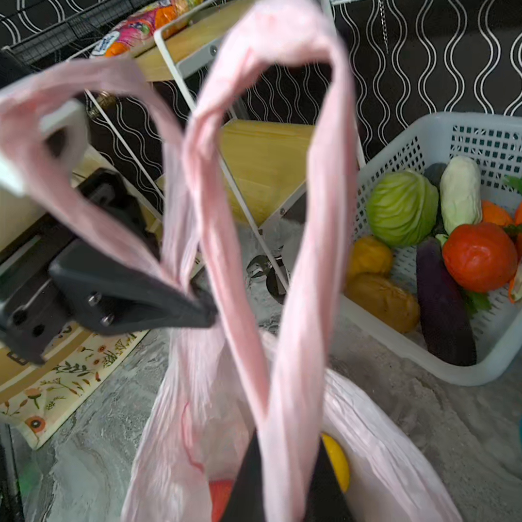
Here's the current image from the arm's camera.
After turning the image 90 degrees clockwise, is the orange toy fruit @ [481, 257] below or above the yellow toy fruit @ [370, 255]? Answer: below
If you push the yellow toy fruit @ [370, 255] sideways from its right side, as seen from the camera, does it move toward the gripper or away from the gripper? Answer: toward the gripper
